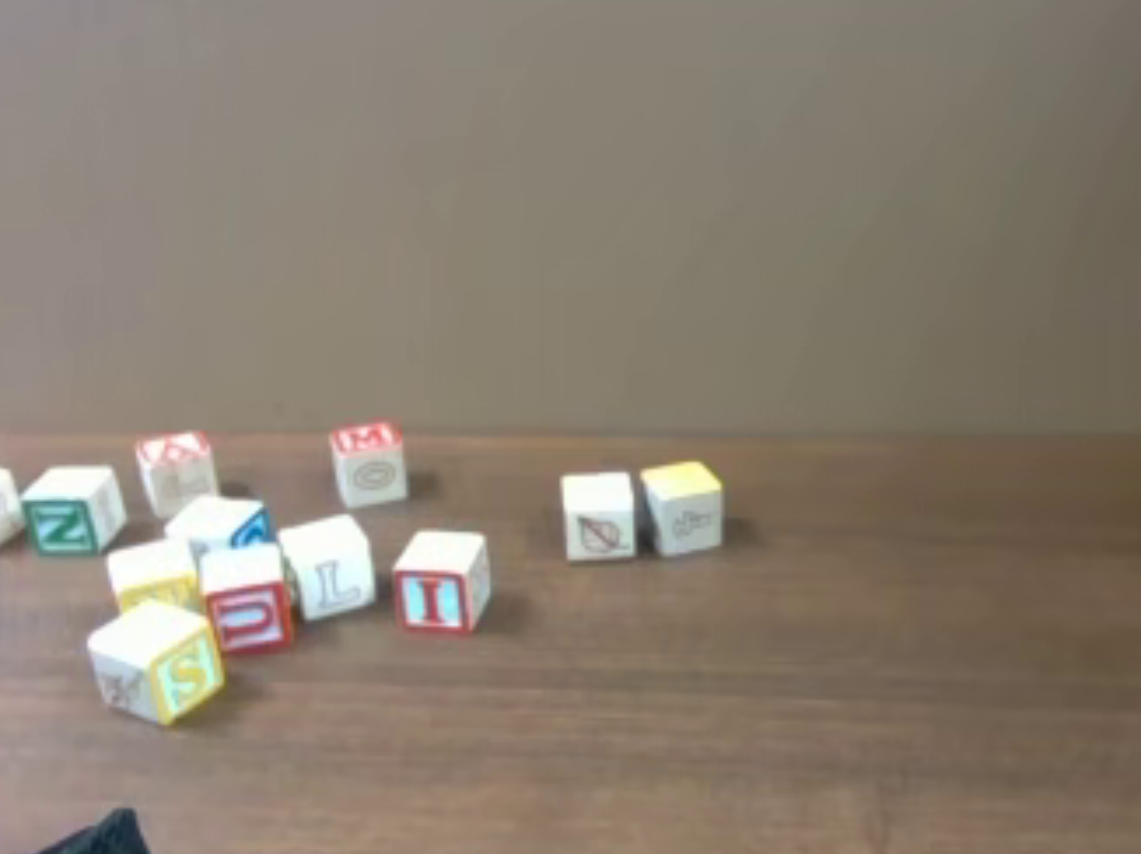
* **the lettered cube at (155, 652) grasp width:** 4.4 cm
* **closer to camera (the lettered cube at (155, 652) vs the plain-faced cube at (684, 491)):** the lettered cube
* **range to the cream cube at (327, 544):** 46.1 cm
